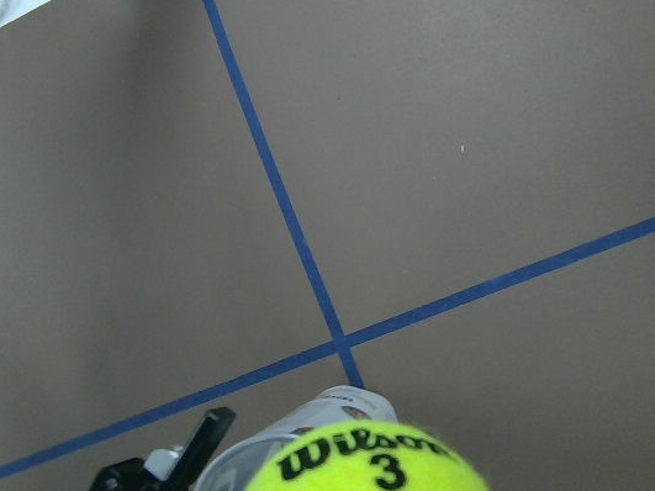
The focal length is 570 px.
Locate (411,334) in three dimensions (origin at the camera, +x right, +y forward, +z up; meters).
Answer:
(0.063, 0.431, -0.067)

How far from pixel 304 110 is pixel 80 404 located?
311 millimetres

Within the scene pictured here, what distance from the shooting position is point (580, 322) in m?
0.409

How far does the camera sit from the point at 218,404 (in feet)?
1.491

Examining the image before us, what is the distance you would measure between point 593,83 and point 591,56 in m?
0.021

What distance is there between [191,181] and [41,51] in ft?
0.683

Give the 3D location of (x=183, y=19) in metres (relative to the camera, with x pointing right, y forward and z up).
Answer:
(-0.129, 0.504, 0.203)

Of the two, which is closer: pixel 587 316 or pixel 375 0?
pixel 587 316

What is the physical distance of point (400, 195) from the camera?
446 mm

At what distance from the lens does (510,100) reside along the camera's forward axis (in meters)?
0.437

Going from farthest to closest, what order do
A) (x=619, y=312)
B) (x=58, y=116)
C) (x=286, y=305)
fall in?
(x=58, y=116) > (x=286, y=305) > (x=619, y=312)

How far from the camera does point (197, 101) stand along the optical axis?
491mm

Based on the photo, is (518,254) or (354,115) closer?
(518,254)

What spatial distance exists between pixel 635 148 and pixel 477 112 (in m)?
0.114

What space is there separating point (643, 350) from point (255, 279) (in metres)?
0.287

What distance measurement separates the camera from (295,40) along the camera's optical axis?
47.9 centimetres

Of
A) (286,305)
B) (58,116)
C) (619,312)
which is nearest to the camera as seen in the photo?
(619,312)

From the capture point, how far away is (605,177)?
417 millimetres

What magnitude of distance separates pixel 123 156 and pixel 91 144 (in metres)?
0.035

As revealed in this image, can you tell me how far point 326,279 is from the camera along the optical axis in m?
0.450

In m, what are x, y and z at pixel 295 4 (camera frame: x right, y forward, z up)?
(-0.027, 0.483, 0.206)

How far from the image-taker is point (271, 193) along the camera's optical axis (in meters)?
0.468
